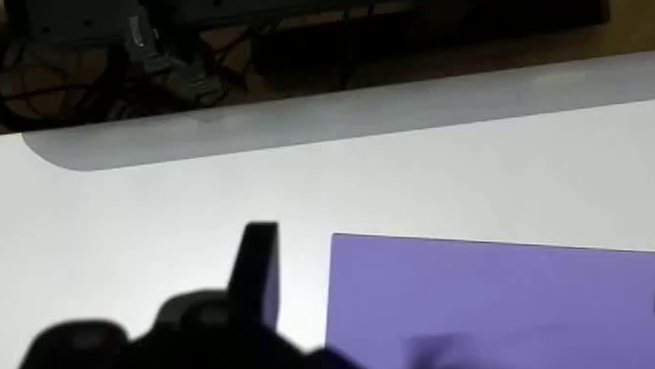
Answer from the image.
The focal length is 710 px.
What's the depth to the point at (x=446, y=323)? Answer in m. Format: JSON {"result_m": 0.515}
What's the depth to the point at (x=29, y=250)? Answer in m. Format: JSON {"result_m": 0.537}
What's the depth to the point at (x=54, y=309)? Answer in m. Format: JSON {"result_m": 0.537}
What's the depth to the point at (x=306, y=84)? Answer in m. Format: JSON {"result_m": 1.311}
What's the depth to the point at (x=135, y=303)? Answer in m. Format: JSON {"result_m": 0.532}
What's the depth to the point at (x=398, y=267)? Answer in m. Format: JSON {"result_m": 0.515}
